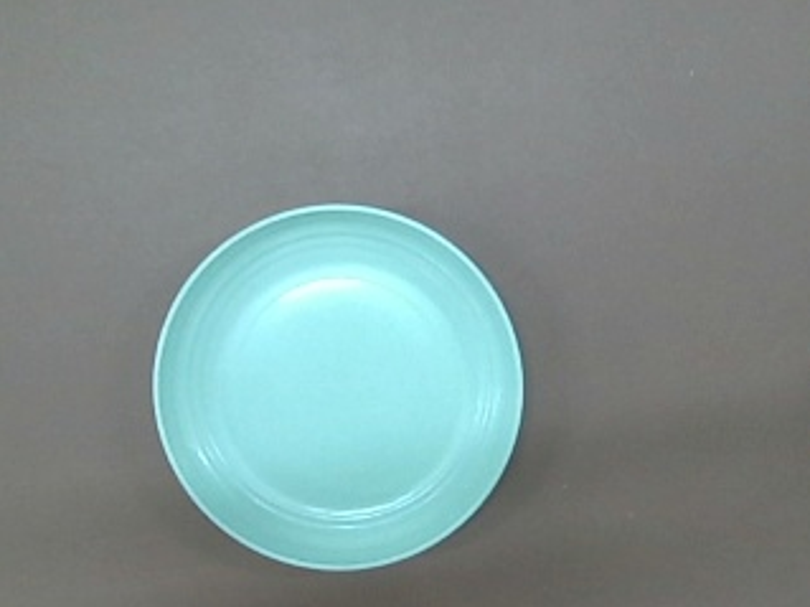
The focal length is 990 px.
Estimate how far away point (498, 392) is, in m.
0.538
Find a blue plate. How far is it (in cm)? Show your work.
Pixel: (336, 369)
Edges: (153, 387), (521, 387)
Size in pixels = 521 - 153 = 368 px
Physical size ~ 19.8 cm
Distance from the camera = focal length * physical size / size in pixels = 990 * 19.8 / 368 = 53.3 cm
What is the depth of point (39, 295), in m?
0.543
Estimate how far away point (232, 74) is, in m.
0.530
